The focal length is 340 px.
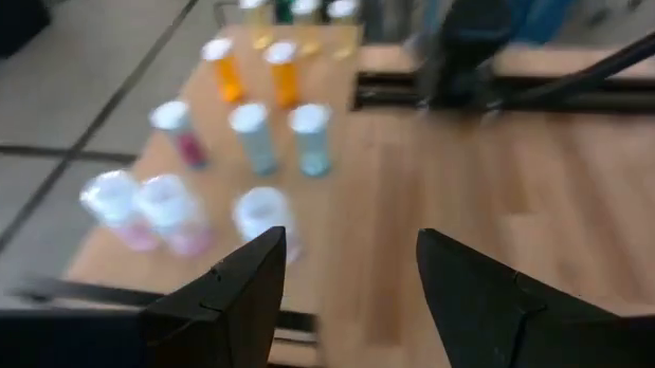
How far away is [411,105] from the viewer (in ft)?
1.867

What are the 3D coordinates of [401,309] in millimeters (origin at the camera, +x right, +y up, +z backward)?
(80, -135, -367)

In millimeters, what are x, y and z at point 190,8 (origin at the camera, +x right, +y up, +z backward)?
(-1087, 1395, -2710)

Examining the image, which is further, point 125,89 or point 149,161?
point 125,89

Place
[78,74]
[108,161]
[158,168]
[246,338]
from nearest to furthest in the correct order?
[246,338] → [158,168] → [108,161] → [78,74]

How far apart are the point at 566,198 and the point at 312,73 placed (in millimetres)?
359

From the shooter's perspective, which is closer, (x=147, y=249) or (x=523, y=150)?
(x=147, y=249)

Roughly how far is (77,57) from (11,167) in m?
1.010

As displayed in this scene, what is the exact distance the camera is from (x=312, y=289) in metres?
0.238

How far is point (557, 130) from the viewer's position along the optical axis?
0.513 metres

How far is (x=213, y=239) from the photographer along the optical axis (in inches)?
10.55

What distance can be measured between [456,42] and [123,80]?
2.274m

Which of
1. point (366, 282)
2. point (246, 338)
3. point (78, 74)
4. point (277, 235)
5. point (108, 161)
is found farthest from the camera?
point (78, 74)

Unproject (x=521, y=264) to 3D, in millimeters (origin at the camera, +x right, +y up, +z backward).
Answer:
(221, -92, -388)

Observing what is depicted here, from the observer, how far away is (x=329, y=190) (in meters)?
0.290

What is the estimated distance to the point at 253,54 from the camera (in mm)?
426

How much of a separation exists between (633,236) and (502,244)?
0.505ft

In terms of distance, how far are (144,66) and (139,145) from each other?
780 mm

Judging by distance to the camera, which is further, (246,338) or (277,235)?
(277,235)

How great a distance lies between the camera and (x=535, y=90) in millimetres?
527

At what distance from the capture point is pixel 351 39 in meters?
0.433

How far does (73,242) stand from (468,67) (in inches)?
65.39

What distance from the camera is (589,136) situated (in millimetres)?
501
